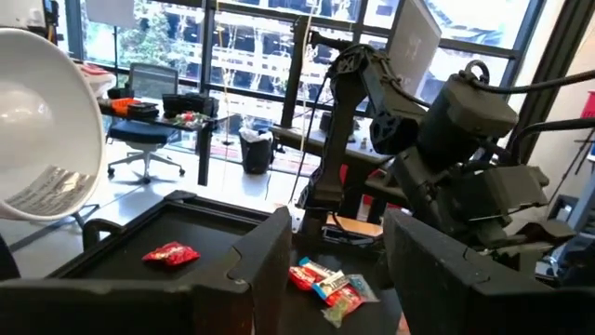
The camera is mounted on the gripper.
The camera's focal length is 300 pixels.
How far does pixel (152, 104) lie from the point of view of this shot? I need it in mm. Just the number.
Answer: 2025
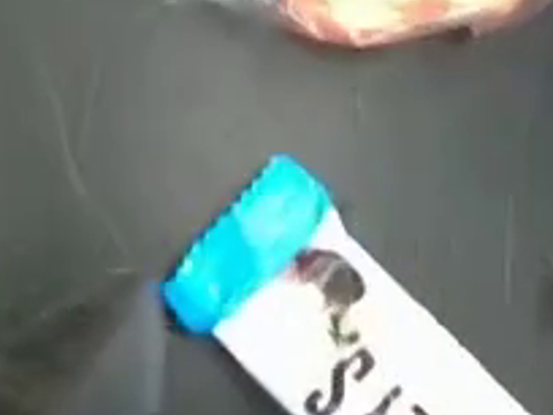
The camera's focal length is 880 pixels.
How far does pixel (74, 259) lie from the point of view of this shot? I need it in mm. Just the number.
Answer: 144
